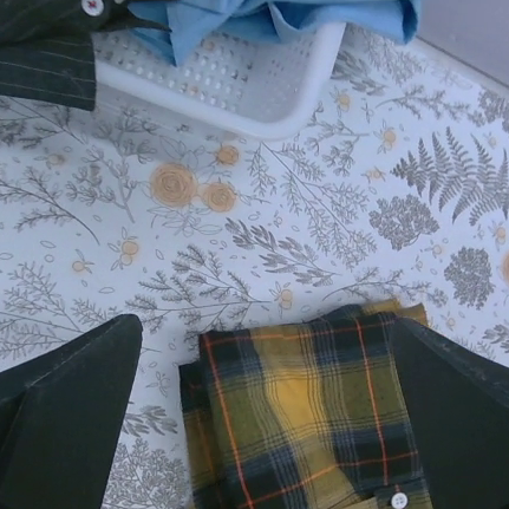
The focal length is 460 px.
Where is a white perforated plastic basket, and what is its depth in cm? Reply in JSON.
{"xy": [237, 85], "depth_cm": 41.7}
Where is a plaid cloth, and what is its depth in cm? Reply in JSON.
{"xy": [300, 444], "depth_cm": 31.2}
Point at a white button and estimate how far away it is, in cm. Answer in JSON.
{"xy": [400, 498], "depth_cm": 33.5}
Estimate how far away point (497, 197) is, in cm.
48.5
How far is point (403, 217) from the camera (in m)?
0.451
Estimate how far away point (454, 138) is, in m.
0.480
